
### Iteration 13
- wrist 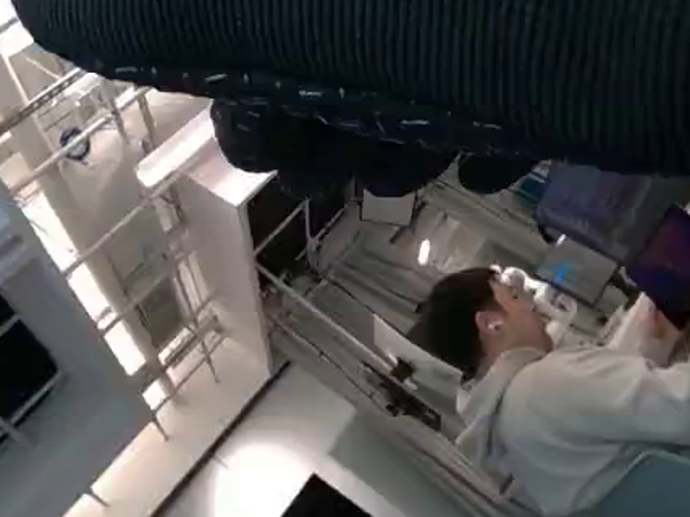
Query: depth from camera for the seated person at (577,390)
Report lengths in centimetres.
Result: 106.2cm

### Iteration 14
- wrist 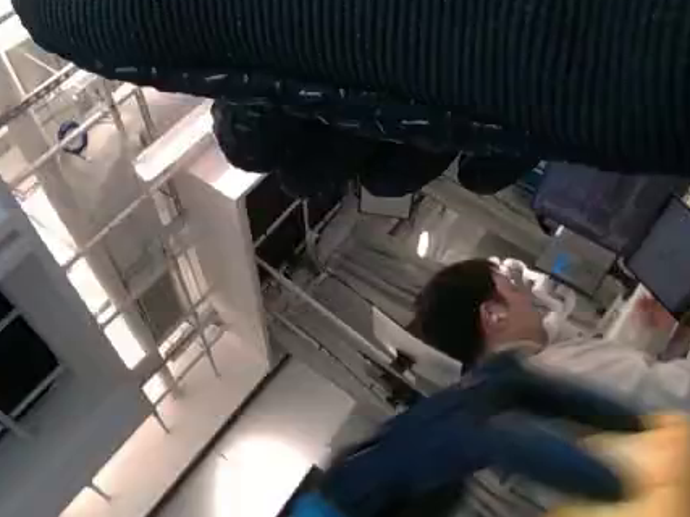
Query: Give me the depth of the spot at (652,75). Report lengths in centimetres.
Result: 6.5cm
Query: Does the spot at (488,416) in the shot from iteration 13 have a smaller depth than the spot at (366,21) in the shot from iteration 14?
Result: no
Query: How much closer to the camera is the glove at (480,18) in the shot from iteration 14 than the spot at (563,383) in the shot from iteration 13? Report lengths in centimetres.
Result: 100.8cm
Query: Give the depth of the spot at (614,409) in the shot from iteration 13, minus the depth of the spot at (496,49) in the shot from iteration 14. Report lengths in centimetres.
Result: 96.4cm
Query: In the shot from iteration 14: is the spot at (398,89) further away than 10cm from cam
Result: no
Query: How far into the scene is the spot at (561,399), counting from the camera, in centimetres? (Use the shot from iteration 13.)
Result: 107.1cm
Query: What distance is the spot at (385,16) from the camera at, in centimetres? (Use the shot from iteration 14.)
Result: 7.1cm
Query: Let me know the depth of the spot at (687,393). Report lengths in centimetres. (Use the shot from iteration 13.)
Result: 102.6cm
